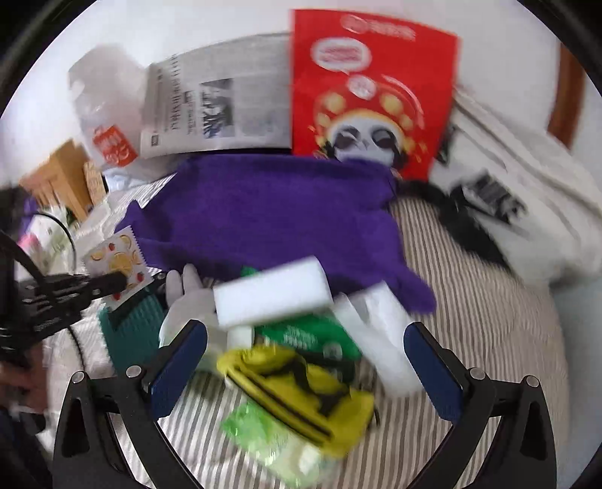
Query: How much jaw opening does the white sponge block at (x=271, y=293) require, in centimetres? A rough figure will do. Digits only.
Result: 3
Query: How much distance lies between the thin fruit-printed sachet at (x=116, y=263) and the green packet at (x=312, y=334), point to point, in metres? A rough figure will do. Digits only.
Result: 0.20
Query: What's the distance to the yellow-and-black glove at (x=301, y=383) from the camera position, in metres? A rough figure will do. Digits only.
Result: 0.15
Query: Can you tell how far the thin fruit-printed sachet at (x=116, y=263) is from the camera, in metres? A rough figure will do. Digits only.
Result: 0.17
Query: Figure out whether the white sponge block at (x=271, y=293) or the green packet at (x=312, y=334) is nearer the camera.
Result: white sponge block
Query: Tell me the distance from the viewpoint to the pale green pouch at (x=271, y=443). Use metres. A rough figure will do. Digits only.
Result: 0.12
